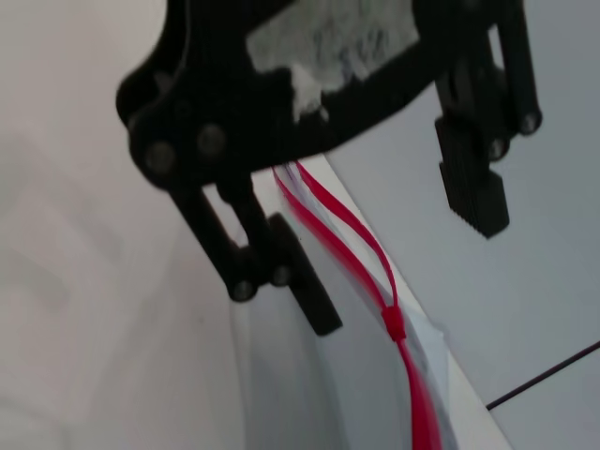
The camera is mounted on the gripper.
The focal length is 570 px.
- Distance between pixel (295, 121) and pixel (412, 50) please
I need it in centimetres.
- 1.7 cm
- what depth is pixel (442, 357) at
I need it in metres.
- 0.462 m
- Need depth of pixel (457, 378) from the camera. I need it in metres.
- 0.459 m
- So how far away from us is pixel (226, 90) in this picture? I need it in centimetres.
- 6.3 cm
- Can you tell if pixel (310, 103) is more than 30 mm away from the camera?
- yes
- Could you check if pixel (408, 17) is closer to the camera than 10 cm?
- yes
